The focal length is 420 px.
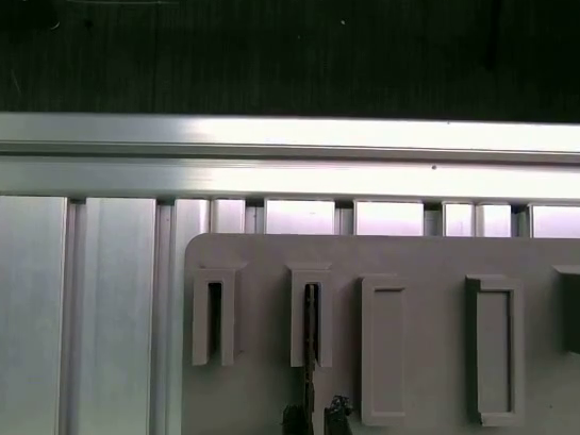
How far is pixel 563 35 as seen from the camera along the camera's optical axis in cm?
104.6

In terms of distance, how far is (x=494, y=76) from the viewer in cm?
102.4

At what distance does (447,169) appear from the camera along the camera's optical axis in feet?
0.63

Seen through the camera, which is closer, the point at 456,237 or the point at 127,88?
the point at 456,237

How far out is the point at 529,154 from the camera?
192 millimetres

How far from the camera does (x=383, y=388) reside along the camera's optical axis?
0.17 meters

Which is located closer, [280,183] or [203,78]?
[280,183]

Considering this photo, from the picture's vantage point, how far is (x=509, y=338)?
16.8 cm

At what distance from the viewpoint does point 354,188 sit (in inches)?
7.39

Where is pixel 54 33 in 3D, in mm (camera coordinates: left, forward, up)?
(551, 984, 431)

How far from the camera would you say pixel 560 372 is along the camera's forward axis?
17.8 cm

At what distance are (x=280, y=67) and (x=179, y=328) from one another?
909 mm

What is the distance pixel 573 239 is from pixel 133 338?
7.69 inches

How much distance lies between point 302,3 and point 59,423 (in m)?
1.03

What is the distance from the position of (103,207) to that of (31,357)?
0.07 m

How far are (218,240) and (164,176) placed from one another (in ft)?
0.12

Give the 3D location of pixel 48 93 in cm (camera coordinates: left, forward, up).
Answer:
(56.5, 97.8, 29.1)

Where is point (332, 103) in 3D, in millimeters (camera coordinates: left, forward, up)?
(-98, 995, 264)

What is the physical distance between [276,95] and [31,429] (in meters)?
0.90

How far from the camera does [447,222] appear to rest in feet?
0.61

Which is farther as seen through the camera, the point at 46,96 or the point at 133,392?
the point at 46,96
